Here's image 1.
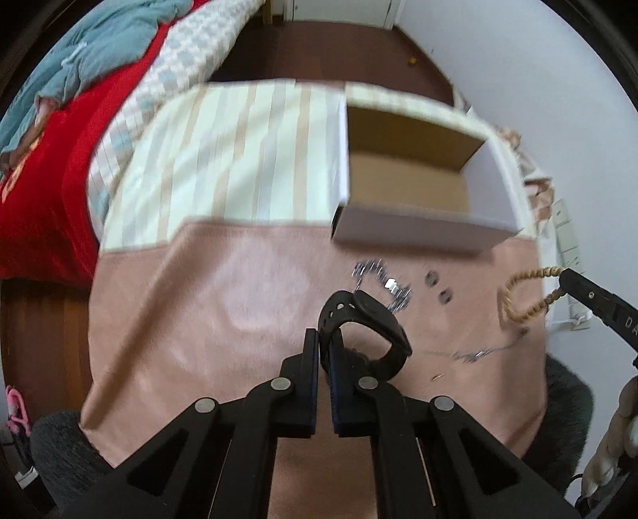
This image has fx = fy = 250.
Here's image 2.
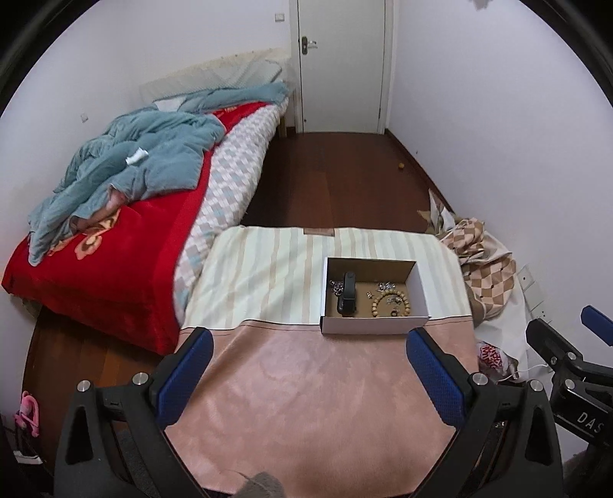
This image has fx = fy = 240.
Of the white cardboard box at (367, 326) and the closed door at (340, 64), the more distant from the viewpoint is the closed door.
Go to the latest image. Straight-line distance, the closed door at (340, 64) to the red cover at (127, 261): 2243 millimeters.
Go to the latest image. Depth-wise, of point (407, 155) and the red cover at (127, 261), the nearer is the red cover at (127, 261).
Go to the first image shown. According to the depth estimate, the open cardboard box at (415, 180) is 296 millimeters from the camera.
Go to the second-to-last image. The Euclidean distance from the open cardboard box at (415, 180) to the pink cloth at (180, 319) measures 336 millimeters.
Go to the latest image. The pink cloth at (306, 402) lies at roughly 323 millimeters from the camera.
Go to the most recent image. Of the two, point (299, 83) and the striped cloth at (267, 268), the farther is point (299, 83).
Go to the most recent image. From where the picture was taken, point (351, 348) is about 380 millimeters away.
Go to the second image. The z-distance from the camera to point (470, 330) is 380 millimeters.
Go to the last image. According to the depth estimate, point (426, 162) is 1448 millimeters from the camera.
